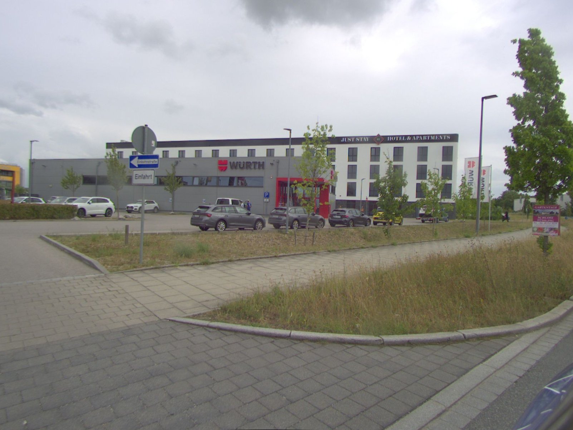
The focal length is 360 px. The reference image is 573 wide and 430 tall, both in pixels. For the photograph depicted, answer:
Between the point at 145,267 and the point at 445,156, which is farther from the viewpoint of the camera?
the point at 445,156

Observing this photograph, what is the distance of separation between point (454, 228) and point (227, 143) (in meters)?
48.7

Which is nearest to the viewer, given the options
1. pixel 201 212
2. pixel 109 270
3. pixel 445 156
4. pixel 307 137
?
pixel 109 270

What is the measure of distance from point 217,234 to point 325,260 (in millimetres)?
9490

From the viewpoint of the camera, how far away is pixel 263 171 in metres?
40.8

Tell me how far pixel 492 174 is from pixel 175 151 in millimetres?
60500

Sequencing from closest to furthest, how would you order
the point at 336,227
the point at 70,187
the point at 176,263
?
the point at 176,263 → the point at 336,227 → the point at 70,187

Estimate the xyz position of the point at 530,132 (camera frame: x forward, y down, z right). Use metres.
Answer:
(10.28, -2.22, 6.83)

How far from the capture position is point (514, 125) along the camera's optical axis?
36.3ft

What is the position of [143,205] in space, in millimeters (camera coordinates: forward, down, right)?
(40966, -1083, -16811)

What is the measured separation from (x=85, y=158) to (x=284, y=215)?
37.9 m

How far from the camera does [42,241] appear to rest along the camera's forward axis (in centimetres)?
1131

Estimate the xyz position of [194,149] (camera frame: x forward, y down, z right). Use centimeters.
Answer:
(7594, -1354, -2001)

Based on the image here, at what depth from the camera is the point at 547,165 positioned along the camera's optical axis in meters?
10.7

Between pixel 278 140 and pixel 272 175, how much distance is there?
32.4 metres

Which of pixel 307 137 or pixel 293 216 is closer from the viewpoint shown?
pixel 307 137

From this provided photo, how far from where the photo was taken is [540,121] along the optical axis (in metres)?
10.3

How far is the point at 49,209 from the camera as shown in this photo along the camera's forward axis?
2416cm

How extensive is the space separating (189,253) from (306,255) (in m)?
3.09

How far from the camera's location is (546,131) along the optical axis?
33.5 feet

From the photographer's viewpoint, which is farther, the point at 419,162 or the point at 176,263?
the point at 419,162

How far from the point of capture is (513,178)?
440 inches

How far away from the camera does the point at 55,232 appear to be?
625 inches
